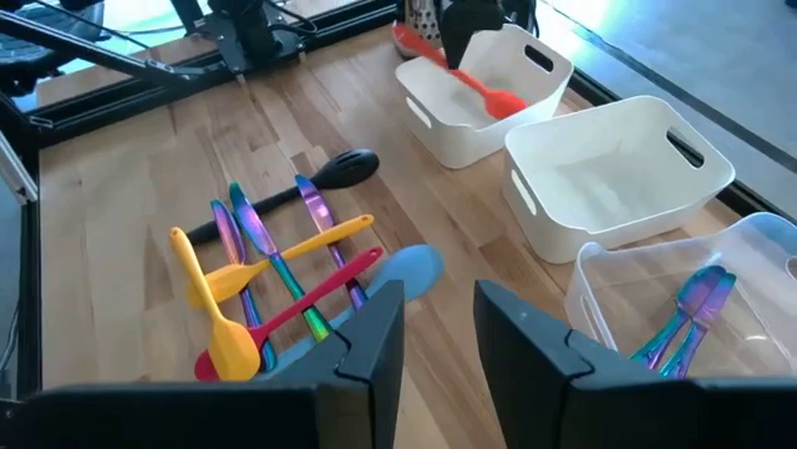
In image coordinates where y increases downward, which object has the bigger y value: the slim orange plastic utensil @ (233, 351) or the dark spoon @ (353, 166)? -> The slim orange plastic utensil
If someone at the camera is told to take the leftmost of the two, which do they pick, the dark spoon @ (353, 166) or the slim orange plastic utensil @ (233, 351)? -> The slim orange plastic utensil
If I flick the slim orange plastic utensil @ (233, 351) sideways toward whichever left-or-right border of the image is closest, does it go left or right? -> Left
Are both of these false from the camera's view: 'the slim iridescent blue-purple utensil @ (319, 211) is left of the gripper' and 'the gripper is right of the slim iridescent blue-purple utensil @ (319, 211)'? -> No
